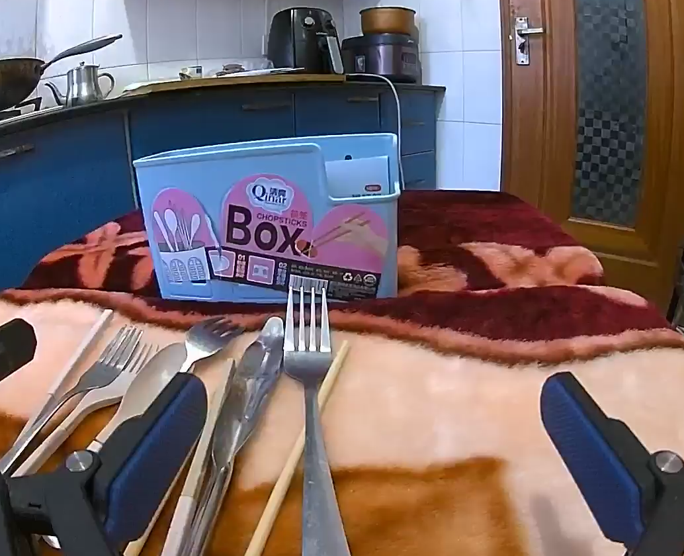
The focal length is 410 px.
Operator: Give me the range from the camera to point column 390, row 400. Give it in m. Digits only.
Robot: 0.18
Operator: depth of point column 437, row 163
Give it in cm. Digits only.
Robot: 165
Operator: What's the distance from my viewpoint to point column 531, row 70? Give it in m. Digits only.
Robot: 1.16
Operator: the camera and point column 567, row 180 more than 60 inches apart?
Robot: No.
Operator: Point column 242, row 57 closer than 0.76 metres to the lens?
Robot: No.
